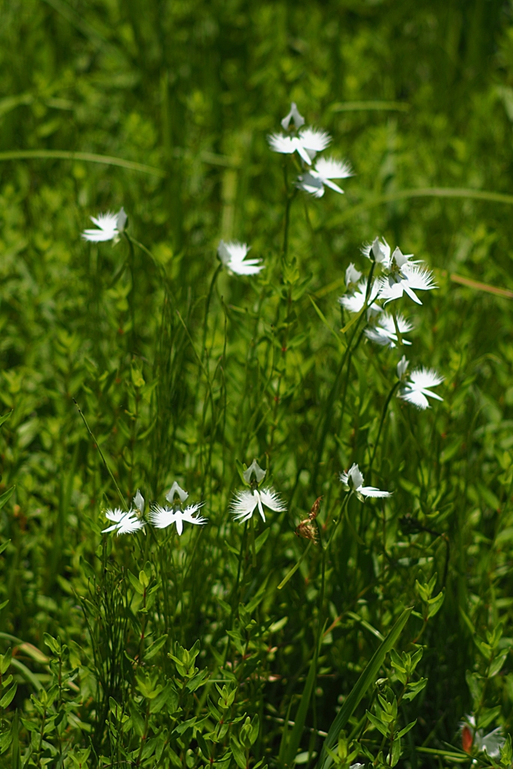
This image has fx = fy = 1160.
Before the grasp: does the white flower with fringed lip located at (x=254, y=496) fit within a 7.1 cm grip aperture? yes
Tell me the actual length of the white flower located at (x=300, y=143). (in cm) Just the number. 4
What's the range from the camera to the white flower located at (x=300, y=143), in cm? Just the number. 70
